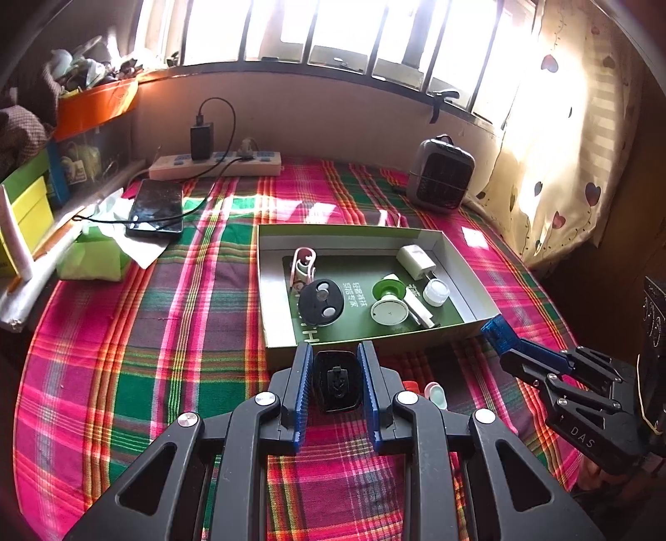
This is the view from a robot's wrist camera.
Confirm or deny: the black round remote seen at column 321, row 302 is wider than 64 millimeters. No.
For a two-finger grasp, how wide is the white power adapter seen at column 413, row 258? 42 millimeters.
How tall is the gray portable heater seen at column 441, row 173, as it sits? 129 millimeters.
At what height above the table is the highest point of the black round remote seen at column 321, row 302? 30 millimeters.
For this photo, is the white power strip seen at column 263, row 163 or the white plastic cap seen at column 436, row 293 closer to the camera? The white plastic cap.
